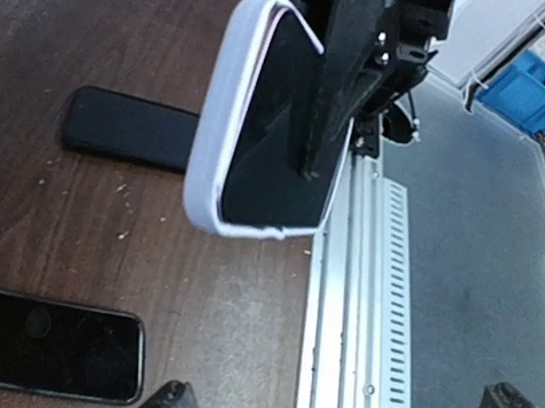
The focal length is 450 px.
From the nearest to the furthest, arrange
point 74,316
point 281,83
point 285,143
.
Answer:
point 281,83 → point 285,143 → point 74,316

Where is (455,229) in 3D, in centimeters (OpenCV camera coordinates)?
(25.3, 3.7, 58.8)

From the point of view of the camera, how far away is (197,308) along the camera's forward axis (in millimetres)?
386

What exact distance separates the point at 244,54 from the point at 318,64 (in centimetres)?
5.4

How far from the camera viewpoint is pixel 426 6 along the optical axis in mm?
181

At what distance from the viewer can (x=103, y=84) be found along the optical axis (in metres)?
0.455

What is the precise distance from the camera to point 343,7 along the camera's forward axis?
0.161m

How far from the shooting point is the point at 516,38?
2.243 ft

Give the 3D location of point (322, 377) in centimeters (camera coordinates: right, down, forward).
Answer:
(4.3, 16.3, 40.0)

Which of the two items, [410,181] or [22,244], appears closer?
[22,244]

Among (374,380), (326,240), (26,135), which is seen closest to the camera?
(26,135)

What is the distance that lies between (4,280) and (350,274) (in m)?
0.337

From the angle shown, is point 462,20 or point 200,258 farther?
point 462,20

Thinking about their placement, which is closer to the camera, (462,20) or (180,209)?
(180,209)

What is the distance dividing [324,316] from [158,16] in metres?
0.421

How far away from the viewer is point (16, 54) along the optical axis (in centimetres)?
42.1

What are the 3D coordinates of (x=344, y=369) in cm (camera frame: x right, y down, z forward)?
(6.7, 16.2, 41.4)

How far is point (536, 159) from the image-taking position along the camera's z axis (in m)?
0.825

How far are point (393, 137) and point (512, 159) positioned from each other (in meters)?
0.317

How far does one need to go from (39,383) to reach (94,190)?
17.9 cm

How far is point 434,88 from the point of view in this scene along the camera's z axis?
76.3 cm

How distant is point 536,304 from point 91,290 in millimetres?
600

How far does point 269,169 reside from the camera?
0.509 ft
